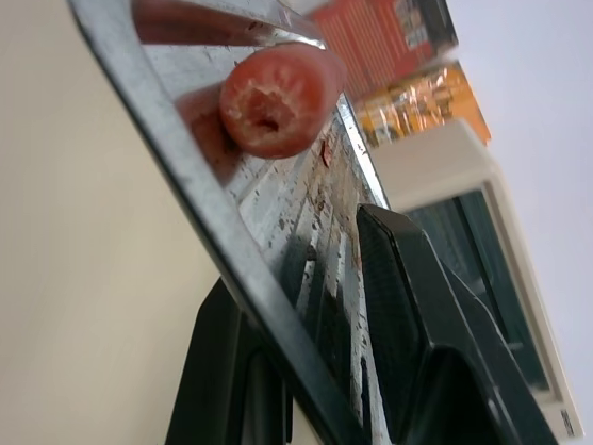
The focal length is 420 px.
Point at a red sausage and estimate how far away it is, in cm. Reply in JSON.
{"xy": [278, 104], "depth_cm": 6.6}
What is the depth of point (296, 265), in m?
0.074
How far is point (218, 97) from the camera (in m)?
0.074
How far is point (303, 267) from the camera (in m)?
0.077
